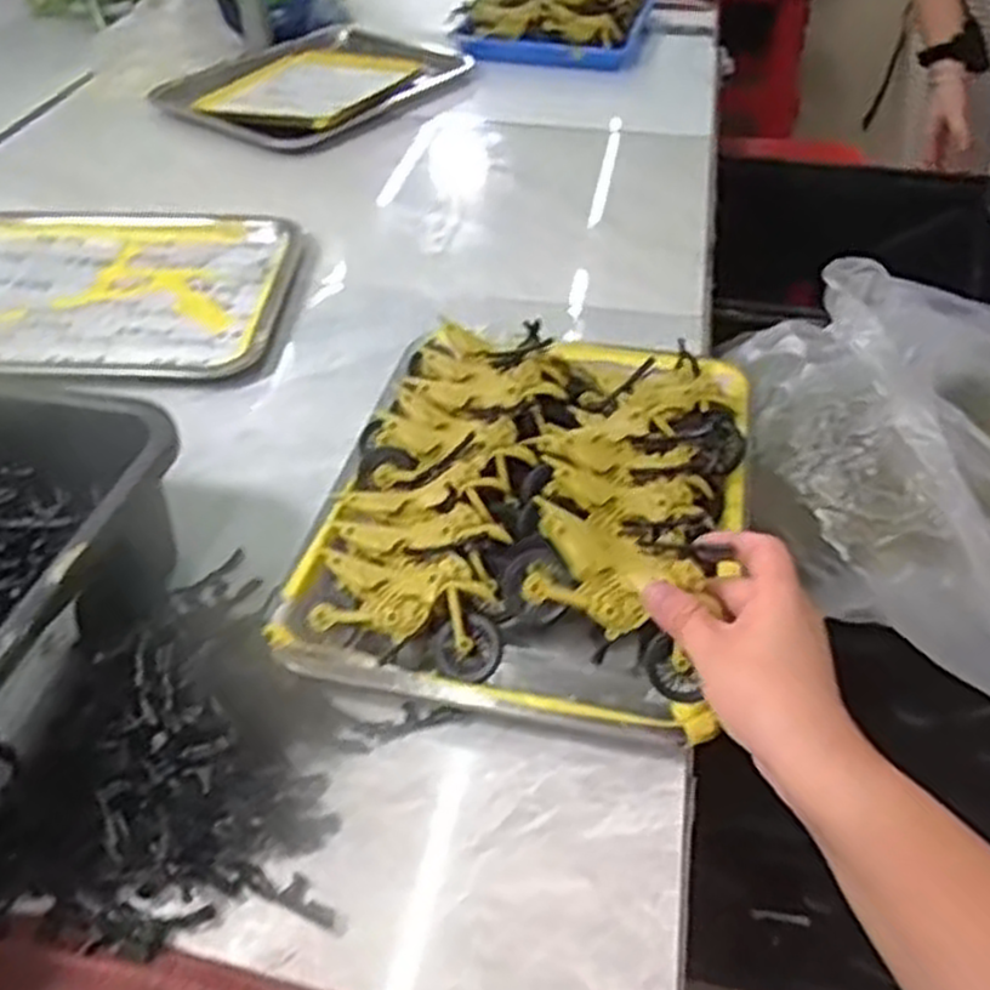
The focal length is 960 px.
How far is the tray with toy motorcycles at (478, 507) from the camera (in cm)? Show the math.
Edge pixels: (330, 498), (737, 567)
Actual span ~ 26.1 cm
Span in pixels = sqrt((737 - 330)**2 + (567 - 498)**2) = 413 px
Distance = focal length * actual span / span in pixels = 960 * 26.1 / 413 = 60.7 cm
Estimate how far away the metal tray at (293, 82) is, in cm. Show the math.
Edge pixels: (150, 98), (474, 62)
Actual span ~ 42.2 cm
Span in pixels = sqrt((474 - 150)**2 + (98 - 62)**2) = 326 px
Distance = focal length * actual span / span in pixels = 960 * 42.2 / 326 = 124.3 cm
